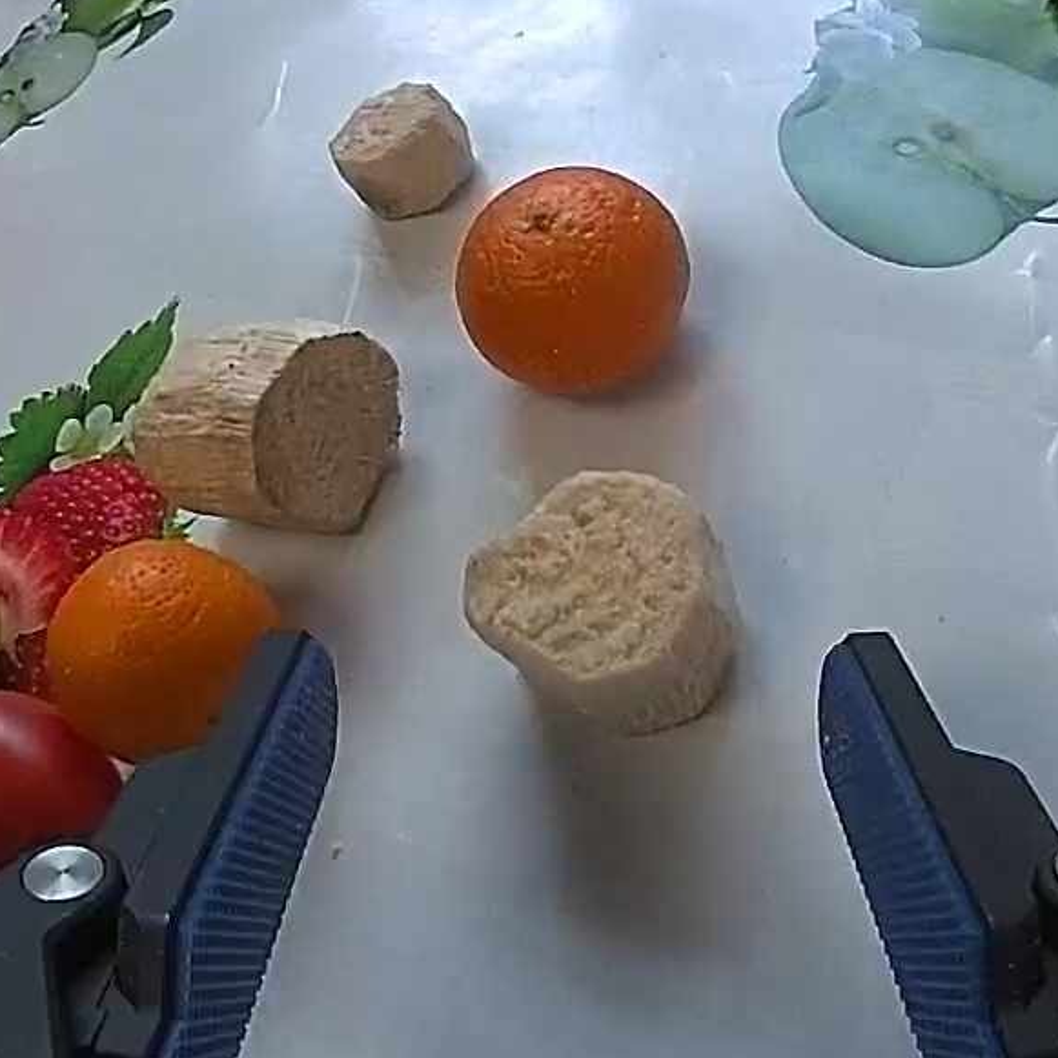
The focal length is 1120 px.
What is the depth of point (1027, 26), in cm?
21.0
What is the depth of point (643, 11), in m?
0.24
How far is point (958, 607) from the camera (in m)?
0.14
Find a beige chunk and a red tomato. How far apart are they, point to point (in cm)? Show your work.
Beige chunk: pixel (603, 601), depth ≈ 12.8 cm
Red tomato: pixel (11, 774), depth ≈ 13.5 cm
Difference in the image plane ≈ 8.7 cm
Depth difference = 13.5 - 12.8 = 0.7 cm
Distance = sqrt(difference in the image plane^2 + depth difference^2) = sqrt(8.7^2 + 0.7^2) = 8.7 cm
